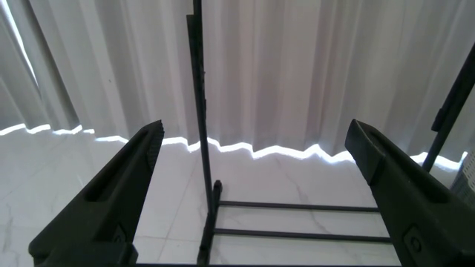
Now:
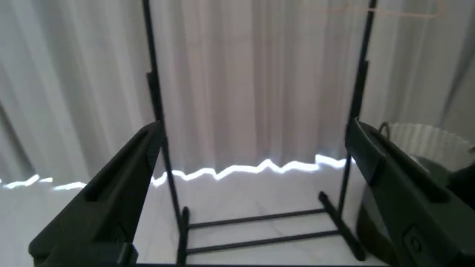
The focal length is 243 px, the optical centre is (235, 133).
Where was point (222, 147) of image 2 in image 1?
[266, 121]
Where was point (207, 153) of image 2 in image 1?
[247, 125]
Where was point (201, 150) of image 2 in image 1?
[241, 121]
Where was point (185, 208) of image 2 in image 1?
[218, 182]
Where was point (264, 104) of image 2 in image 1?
[323, 76]
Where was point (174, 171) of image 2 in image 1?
[209, 139]
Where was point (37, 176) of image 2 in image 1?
[80, 127]
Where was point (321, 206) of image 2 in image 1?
[375, 205]
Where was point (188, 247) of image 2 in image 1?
[217, 226]
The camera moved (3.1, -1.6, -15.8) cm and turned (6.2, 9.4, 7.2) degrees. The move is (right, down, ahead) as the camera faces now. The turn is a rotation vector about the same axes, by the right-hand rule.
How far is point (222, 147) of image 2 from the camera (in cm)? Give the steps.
In image 1: (266, 121)
Lens distortion: small
Corrected for the turn = (266, 121) rotated by (-6.2, -9.4, -7.2) degrees = (226, 146)
Parallax in x = 226 - 222 = 4 px, too small to triangulate
Estimated depth ~ 151.4 cm
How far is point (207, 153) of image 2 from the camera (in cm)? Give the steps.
In image 1: (247, 125)
Lens distortion: small
Corrected for the turn = (247, 125) rotated by (-6.2, -9.4, -7.2) degrees = (208, 152)
Parallax in x = 208 - 207 = 1 px, too small to triangulate
Estimated depth ~ 151.1 cm
